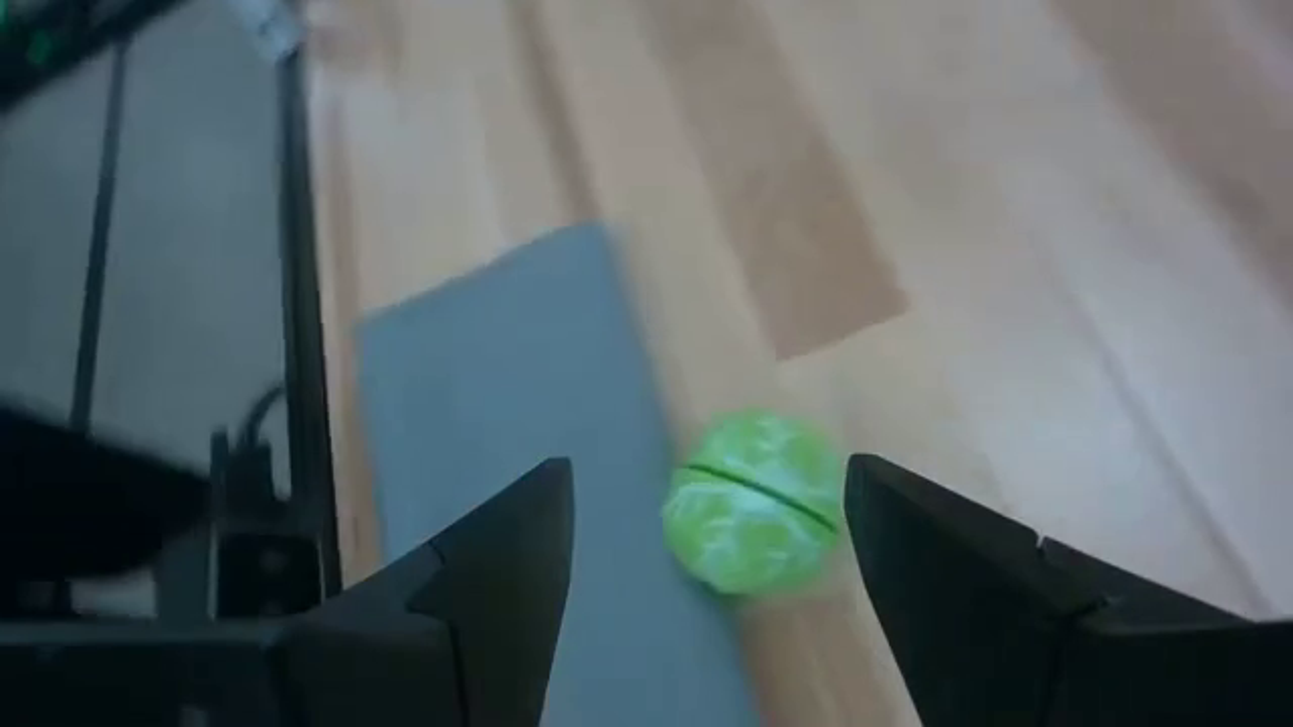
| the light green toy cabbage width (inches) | 1.7 |
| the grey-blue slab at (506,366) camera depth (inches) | 9.6 |
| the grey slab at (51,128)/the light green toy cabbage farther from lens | grey slab |
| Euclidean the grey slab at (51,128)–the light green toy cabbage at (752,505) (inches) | 22.5 |
